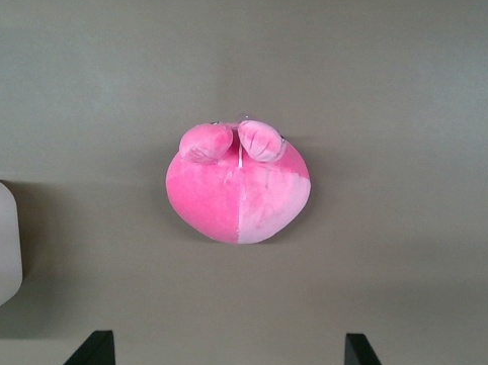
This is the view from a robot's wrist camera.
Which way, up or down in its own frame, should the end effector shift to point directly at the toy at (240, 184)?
up
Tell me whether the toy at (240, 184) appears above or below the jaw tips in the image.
above
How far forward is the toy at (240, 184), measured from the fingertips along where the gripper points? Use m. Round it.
0.30m
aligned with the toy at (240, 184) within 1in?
no
